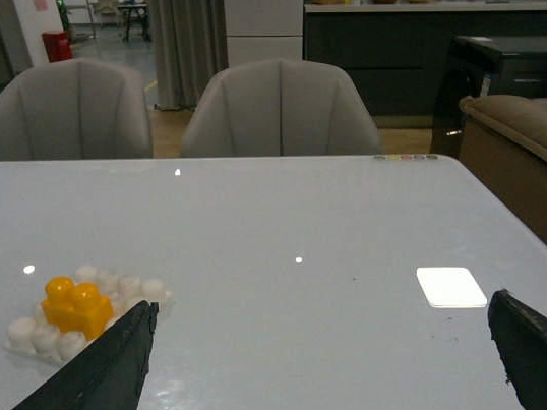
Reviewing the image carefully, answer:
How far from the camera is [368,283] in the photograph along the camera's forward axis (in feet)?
1.70

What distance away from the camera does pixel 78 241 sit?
1.979ft

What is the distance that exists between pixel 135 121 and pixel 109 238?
1.360ft

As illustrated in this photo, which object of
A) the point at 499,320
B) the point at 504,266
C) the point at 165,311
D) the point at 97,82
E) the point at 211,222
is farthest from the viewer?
the point at 97,82

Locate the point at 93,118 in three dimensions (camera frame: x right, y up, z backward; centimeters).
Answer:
(-44.1, 21.1, -98.7)

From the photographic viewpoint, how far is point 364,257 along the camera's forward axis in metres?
0.57

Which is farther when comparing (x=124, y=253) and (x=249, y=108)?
(x=249, y=108)

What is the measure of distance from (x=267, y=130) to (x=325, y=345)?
2.178 feet

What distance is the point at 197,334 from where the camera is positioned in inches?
17.26

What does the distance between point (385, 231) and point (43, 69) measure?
3.018ft

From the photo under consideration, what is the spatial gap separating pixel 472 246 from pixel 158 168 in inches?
24.32

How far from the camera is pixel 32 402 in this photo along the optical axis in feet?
0.22

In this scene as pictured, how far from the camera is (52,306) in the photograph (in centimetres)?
40.1

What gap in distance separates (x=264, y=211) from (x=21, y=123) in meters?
0.73

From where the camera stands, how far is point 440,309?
474mm

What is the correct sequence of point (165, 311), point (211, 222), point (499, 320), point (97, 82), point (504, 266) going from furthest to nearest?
point (97, 82), point (211, 222), point (504, 266), point (165, 311), point (499, 320)

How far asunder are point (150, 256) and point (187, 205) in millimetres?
162

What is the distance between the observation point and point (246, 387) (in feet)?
1.25

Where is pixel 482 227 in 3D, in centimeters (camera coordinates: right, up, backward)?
(33.0, -3.6, -63.8)

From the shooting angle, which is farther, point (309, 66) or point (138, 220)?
point (309, 66)

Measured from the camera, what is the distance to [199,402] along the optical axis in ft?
1.20

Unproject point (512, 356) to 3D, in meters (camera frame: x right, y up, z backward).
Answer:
(0.053, -0.034, -0.089)

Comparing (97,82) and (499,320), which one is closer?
(499,320)
